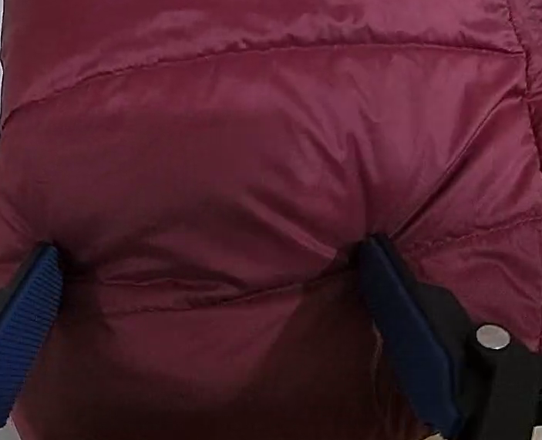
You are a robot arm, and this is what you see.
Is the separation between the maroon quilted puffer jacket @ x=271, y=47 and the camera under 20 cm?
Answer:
Yes.
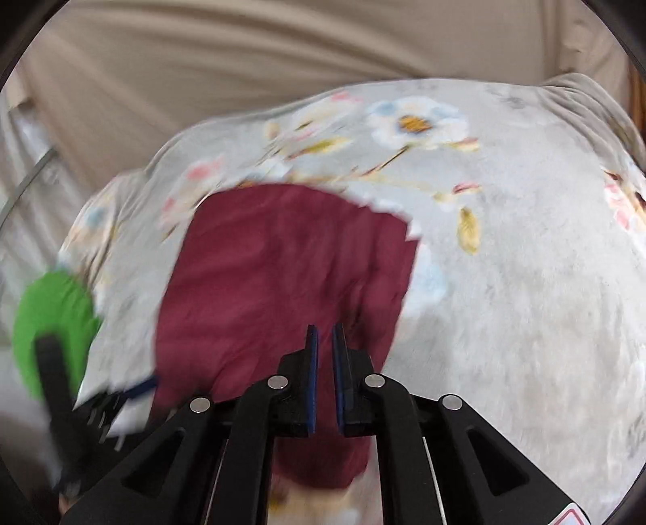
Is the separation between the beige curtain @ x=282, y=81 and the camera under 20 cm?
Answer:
No.
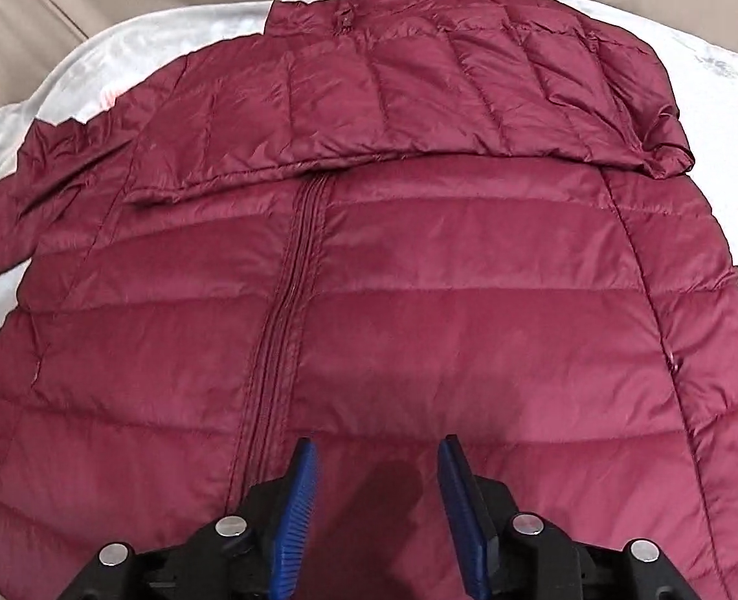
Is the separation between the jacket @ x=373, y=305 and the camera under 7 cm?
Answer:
No.
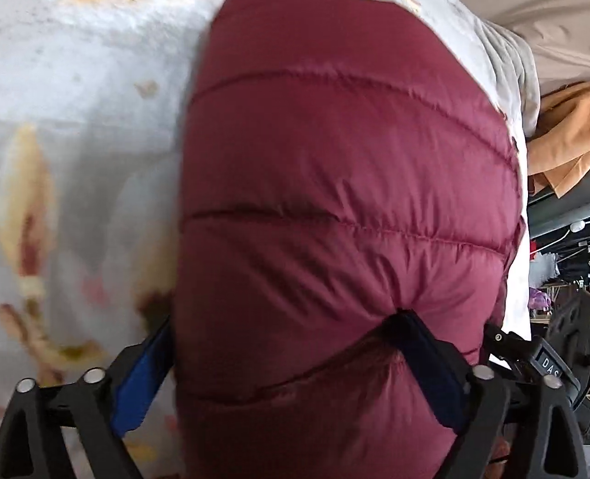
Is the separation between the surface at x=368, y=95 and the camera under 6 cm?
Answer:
No.
